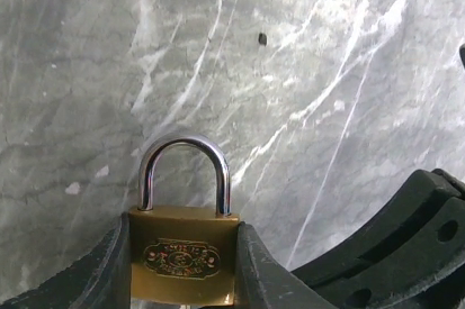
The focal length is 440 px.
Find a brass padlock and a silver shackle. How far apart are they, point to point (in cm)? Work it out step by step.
Brass padlock: pixel (182, 245), depth: about 11.9 cm
Silver shackle: pixel (195, 141), depth: about 14.6 cm
Offset across the image: about 3.1 cm
Depth offset = 14.6 - 11.9 = 2.7 cm
Total distance = sqrt(offset across the image^2 + depth offset^2) = sqrt(3.1^2 + 2.7^2) = 4.1 cm
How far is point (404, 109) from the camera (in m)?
0.250
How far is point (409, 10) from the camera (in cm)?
22.3
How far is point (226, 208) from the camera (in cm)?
14.5
